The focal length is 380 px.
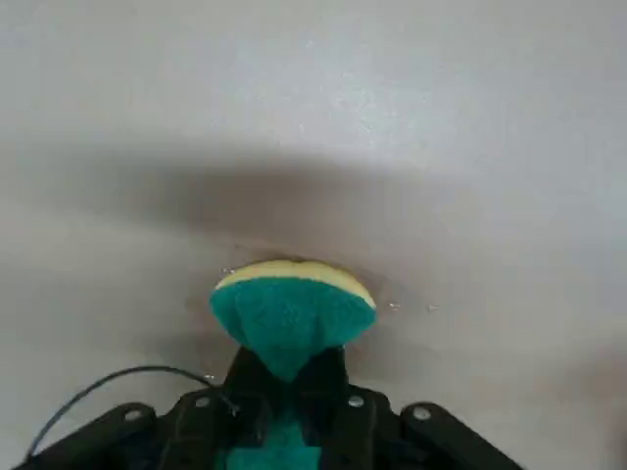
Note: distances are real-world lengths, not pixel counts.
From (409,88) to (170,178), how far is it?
0.107 m

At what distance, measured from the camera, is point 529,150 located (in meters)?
0.164

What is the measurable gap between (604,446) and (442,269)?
0.455 ft

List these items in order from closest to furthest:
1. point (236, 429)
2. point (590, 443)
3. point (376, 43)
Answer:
point (236, 429)
point (376, 43)
point (590, 443)

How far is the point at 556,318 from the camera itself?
18.3cm

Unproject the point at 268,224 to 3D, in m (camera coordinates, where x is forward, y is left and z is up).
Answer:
(0.167, 0.021, 0.006)

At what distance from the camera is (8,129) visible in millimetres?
154

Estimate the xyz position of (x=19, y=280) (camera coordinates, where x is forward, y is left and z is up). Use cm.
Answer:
(16.8, 13.3, -1.9)

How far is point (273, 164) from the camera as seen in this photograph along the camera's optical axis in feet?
0.529

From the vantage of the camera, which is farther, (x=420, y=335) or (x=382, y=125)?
(x=420, y=335)

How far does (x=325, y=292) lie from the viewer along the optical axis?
0.129 m

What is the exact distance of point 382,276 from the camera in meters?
0.174

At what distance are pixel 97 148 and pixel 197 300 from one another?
7.7cm

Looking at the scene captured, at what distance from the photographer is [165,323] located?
0.176 m

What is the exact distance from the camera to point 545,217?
0.171 meters

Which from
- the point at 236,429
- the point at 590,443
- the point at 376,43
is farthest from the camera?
the point at 590,443

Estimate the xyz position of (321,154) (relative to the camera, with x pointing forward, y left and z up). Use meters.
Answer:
(0.161, -0.002, 0.036)

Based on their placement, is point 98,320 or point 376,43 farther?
point 98,320

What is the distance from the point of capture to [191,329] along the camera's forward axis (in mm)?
177

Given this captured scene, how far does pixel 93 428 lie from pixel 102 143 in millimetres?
113

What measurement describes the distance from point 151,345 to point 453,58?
184 mm

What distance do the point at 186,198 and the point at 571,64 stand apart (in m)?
0.172

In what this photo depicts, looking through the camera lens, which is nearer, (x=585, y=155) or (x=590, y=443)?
(x=585, y=155)
